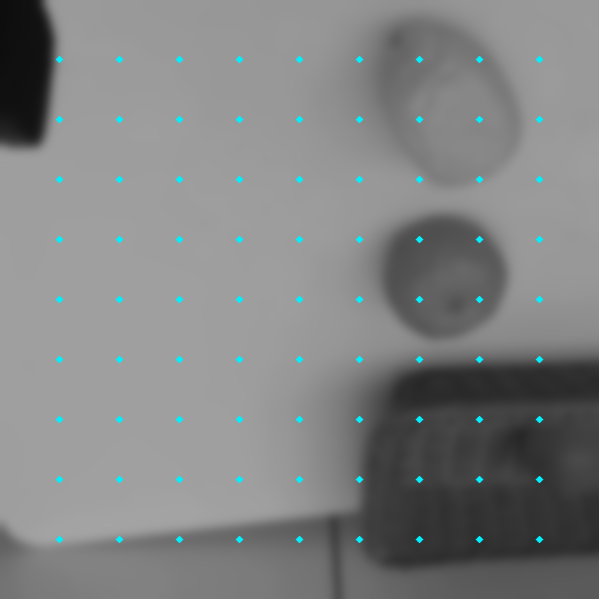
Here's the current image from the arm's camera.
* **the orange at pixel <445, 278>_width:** 0.069 meters
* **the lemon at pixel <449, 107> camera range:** 0.346 meters
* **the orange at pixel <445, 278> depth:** 0.416 meters
